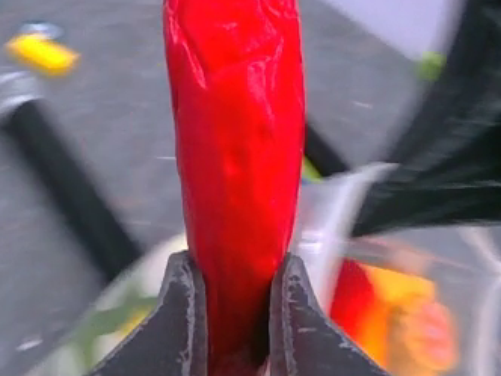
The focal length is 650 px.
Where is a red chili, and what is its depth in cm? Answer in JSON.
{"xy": [230, 11], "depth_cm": 10.8}
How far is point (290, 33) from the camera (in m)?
0.113
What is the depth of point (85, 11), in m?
0.687
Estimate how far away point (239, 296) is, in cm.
11.3
